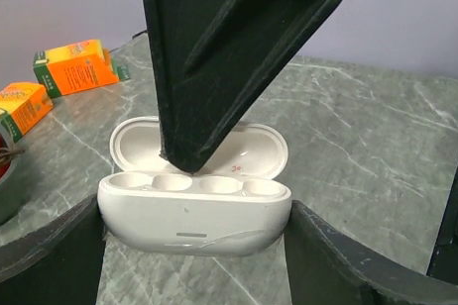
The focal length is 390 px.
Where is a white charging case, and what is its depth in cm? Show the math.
Location: (226, 210)
Endpoints: (102, 181), (290, 194)
Span in the image = √((290 - 102)² + (194 - 181)²) = 188 px
Actual span ≈ 6.5 cm
Distance from the camera = focal length · actual span / span in the image = 390 · 6.5 / 188 = 13.5 cm
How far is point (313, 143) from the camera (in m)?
0.526
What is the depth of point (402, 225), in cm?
40.2
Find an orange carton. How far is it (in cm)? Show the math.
Location: (78, 66)
Endpoints: (37, 77), (110, 59)
Span in the image = √((110 - 37)² + (77 - 59)²) = 75 px
Actual span ≈ 13.4 cm
Distance from the camera = focal length · actual span / span in the image = 390 · 13.4 / 75 = 69.7 cm
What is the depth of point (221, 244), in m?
0.129
